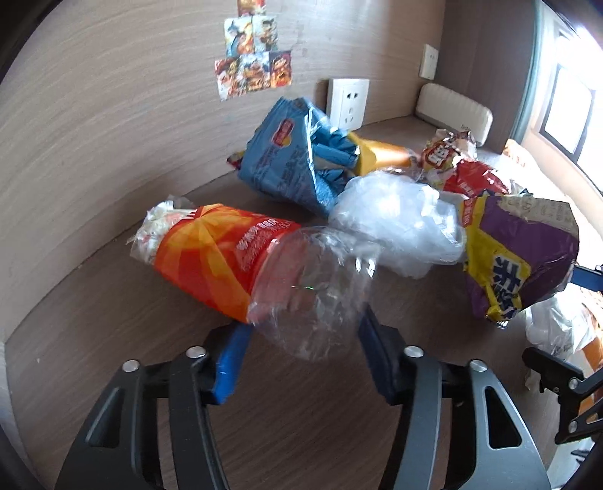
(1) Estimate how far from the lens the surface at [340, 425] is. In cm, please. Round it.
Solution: It's 9 cm away.
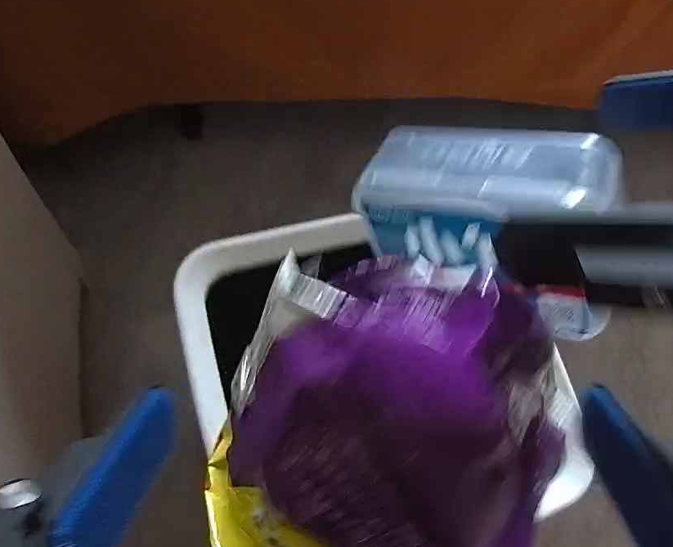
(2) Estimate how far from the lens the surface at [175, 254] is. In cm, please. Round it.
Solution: It's 59 cm away.
